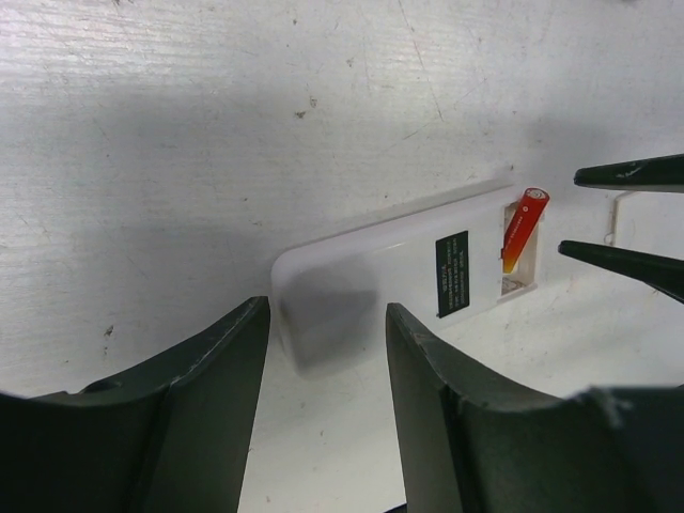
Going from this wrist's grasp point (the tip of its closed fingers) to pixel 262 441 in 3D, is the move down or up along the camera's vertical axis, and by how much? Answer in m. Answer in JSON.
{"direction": "down", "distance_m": 0.062}

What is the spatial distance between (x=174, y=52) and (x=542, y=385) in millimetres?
273

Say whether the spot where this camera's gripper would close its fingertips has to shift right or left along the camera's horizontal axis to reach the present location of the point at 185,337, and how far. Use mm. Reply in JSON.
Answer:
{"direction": "left", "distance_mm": 51}

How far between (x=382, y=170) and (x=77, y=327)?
12.1 cm

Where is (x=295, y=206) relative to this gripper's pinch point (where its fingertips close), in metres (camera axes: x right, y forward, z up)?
(-0.011, 0.006, 0.037)

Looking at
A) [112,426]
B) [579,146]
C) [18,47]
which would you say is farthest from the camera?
[579,146]

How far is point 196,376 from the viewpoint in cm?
8.0

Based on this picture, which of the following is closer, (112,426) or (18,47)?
(112,426)

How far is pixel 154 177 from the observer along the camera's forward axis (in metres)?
0.131

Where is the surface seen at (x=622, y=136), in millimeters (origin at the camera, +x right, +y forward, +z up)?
(154, 226, 68)

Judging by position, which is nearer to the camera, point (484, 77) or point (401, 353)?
point (401, 353)

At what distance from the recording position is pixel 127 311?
14.0cm

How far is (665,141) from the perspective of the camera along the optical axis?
245mm

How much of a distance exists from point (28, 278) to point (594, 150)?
25.5 centimetres

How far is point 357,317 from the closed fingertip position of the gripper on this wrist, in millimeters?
19

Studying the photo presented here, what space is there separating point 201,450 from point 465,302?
0.134 metres

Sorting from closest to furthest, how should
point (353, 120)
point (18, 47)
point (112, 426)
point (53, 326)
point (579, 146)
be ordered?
1. point (112, 426)
2. point (18, 47)
3. point (53, 326)
4. point (353, 120)
5. point (579, 146)

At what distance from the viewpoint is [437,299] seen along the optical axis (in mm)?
177

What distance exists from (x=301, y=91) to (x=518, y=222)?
0.106m

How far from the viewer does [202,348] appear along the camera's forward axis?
0.318ft

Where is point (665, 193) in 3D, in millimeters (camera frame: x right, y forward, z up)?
(205, 262, 42)

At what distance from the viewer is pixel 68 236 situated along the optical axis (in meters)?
0.125

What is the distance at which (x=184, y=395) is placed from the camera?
2.88 inches

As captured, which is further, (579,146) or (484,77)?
(579,146)

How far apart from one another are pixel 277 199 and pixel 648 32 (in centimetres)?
20.8

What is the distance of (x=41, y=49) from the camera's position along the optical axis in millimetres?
109

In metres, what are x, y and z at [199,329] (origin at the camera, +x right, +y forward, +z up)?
(-0.051, 0.154, -0.025)
